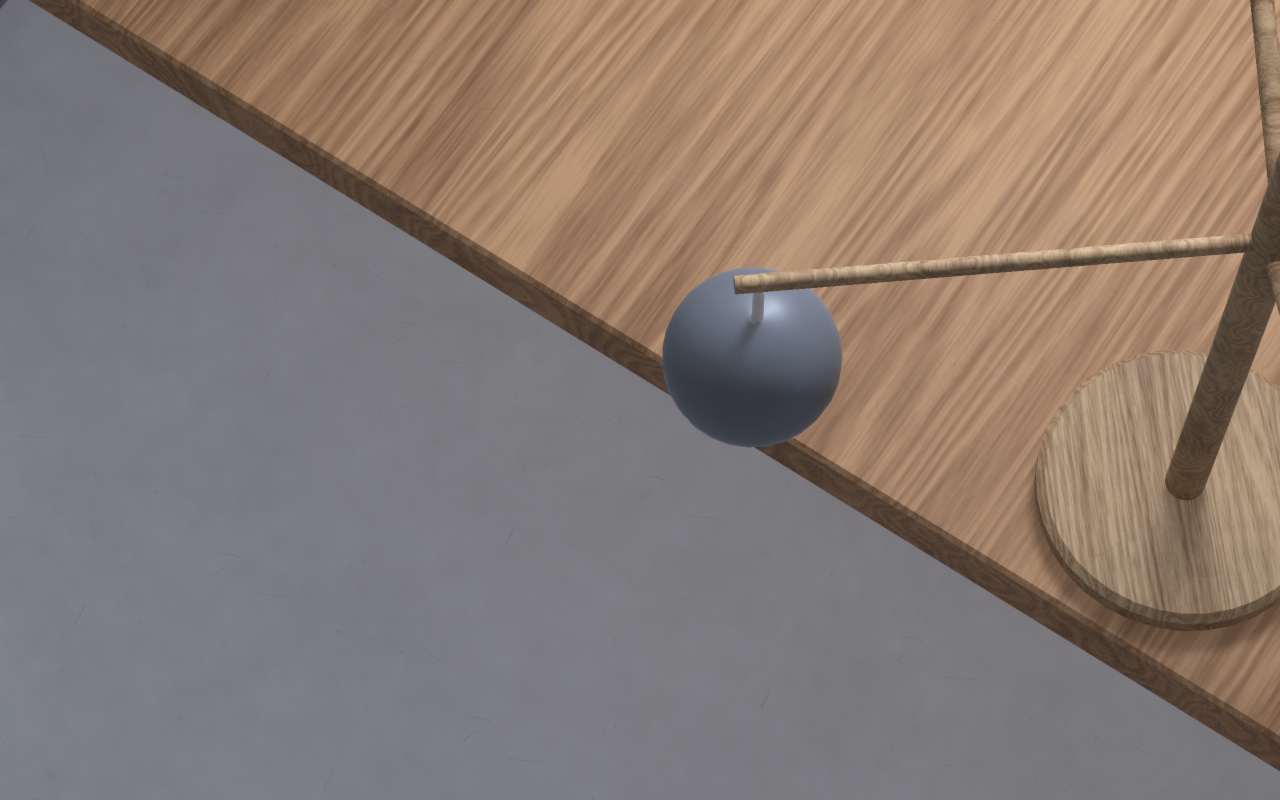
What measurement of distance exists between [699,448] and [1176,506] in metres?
0.89

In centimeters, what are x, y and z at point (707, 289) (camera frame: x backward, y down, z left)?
(-110.5, -3.7, -2.3)

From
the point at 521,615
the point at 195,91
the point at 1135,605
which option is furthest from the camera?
the point at 521,615

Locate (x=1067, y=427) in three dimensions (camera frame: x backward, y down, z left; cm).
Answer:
(-127.8, 1.1, -16.5)

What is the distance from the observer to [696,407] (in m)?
1.10

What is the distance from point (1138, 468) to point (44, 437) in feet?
3.44

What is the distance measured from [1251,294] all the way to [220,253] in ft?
3.94

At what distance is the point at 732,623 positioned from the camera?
2088 mm

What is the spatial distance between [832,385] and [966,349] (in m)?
0.21

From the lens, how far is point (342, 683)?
81.72 inches

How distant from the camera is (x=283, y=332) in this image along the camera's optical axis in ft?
7.13

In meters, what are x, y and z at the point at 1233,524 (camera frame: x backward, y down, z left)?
(-1.261, 0.048, -0.227)

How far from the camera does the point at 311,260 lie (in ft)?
7.20

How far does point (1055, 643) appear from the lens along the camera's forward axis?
6.824ft

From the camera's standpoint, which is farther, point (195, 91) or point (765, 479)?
point (765, 479)

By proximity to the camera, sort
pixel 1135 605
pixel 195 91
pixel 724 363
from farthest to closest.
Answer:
pixel 195 91 → pixel 1135 605 → pixel 724 363

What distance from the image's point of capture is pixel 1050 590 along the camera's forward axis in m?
1.27

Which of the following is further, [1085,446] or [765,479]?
[765,479]

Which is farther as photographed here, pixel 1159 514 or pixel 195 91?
pixel 195 91

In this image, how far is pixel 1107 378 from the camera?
1286mm

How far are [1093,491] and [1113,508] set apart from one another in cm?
1.0

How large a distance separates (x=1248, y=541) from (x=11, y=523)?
3.519ft

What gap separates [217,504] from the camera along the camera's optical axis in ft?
6.97
